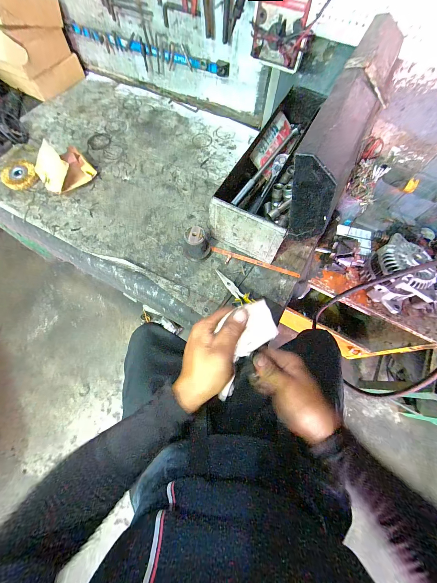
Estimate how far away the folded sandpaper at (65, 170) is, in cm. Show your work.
Opposite edges: (36, 159), (96, 175)
Real span ≈ 18.7 cm
Span in pixels = √((96 − 36)² + (175 − 159)²) = 62 px
Focal length ≈ 220 px
Depth = focal length × real span ÷ span in pixels = 220 × 18.7 ÷ 62 = 66.4 cm
